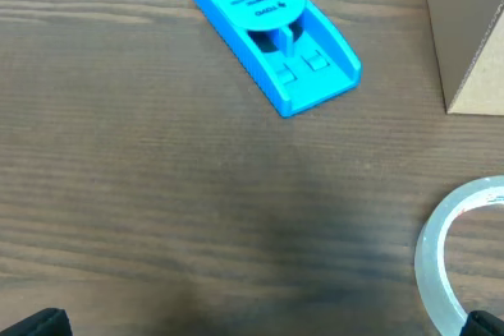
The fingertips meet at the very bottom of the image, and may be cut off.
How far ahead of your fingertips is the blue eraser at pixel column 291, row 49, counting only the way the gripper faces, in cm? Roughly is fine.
~18 cm
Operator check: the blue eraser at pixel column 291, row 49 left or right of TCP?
right
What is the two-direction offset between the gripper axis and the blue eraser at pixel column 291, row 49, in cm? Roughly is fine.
right 2 cm, up 4 cm
